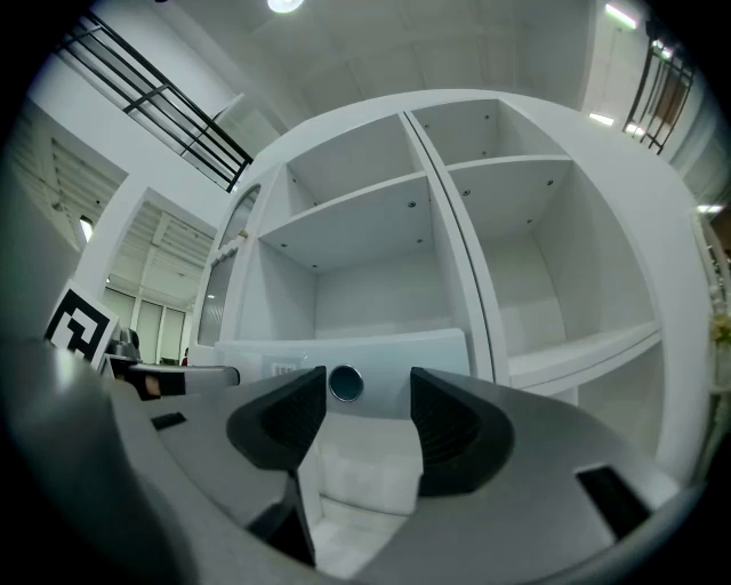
Q: camera to the spot at pixel 321,371 distance pls
Answer in meters.
A: Approximately 0.092m.
Q: How far does the spot at pixel 390,307 lie from the point of view of this shot, in meters?
A: The camera is 0.451m from the spot at pixel 390,307.
Q: The spot at pixel 491,190 or the spot at pixel 388,235, farther from camera?
A: The farther one is the spot at pixel 388,235.
Q: What's the spatial distance between the spot at pixel 321,371 and the spot at pixel 388,235, in meters?
A: The distance is about 0.358m.
Q: What distance is the spot at pixel 507,297 from the camera at, in meters?
A: The depth is 0.347m.
Q: Please tell me the depth of the spot at pixel 430,318 as seen from the camera. Answer in meters.
A: I'd estimate 0.404m.
